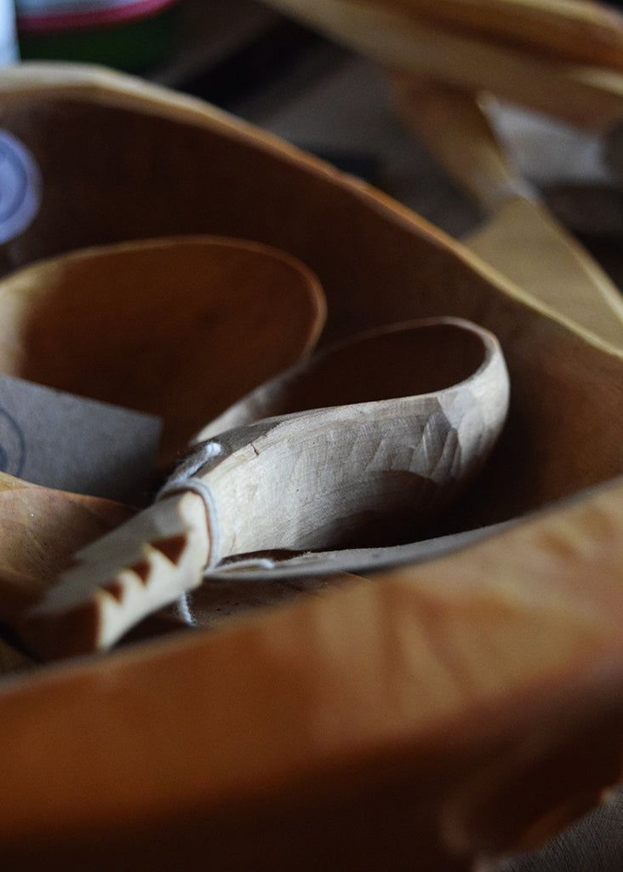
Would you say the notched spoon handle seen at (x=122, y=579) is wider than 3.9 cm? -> no
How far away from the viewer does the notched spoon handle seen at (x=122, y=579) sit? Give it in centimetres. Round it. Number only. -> 31
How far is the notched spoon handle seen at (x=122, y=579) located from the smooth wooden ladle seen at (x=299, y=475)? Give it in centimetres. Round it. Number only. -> 8
